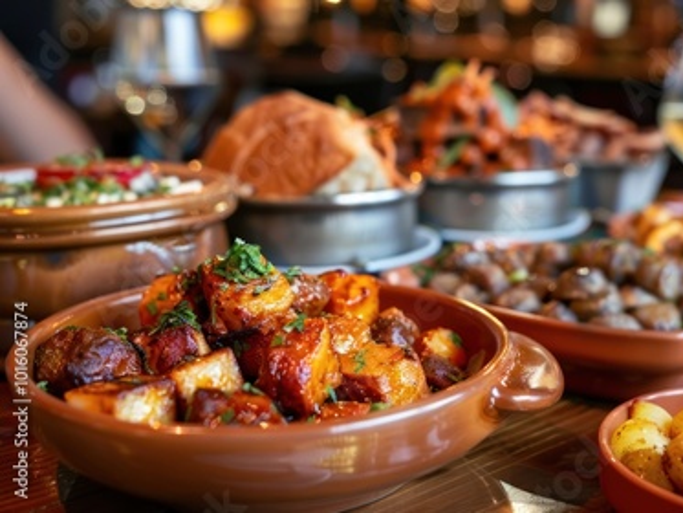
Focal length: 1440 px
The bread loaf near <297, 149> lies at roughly ninety-eight centimetres from the camera.
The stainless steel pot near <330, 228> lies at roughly ninety-four centimetres from the camera.
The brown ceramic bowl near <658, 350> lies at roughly seventy-six centimetres from the camera.
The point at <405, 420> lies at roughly sixty-three centimetres from the camera.
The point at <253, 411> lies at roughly sixty-three centimetres from the camera.
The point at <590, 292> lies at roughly eighty centimetres from the camera.
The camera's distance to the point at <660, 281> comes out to eighty-two centimetres.
